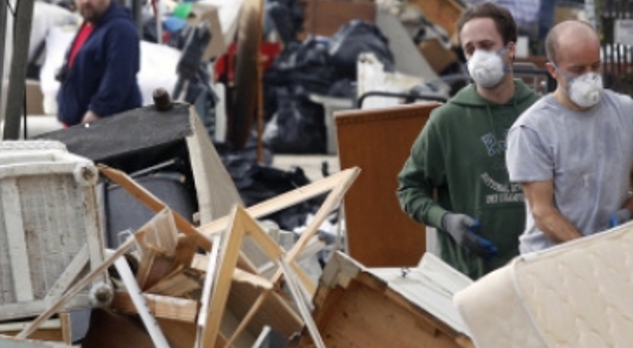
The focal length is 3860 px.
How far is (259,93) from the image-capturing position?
31.8 m

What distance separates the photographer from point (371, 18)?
40678 mm

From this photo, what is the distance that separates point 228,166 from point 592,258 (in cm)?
1436

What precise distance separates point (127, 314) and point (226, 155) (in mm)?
10810

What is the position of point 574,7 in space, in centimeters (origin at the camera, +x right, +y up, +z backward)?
(265, 170, -3958)

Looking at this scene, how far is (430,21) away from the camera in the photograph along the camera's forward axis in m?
42.4

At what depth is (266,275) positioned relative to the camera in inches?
566

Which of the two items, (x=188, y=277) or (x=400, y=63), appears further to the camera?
(x=400, y=63)

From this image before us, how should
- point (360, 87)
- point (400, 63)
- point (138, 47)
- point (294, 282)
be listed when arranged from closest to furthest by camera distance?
point (294, 282), point (138, 47), point (360, 87), point (400, 63)

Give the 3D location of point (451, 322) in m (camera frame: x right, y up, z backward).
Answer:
(0.42, -0.47, -12.14)

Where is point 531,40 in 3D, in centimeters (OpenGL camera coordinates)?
(211, 130, -3783)

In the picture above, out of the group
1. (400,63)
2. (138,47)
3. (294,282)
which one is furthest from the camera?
(400,63)

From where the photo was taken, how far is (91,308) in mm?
13512

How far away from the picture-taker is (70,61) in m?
23.0

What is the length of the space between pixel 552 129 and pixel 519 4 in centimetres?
2541

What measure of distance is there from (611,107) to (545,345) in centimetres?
444

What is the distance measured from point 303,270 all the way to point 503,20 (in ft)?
4.31

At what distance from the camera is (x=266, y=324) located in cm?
1313

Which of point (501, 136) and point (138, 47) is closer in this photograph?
point (501, 136)

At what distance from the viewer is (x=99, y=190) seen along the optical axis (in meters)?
15.4

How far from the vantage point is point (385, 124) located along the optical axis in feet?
58.3

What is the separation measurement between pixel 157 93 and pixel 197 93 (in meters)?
9.17

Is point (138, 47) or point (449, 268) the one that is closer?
point (449, 268)
